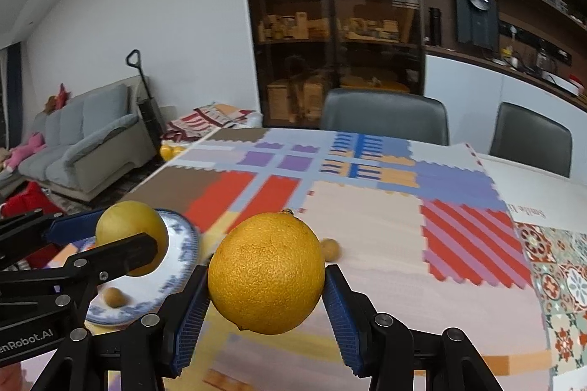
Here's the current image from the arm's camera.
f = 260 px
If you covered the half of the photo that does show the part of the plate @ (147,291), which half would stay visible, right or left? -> Right
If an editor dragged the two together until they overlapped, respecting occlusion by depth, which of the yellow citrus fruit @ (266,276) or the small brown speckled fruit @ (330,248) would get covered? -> The small brown speckled fruit
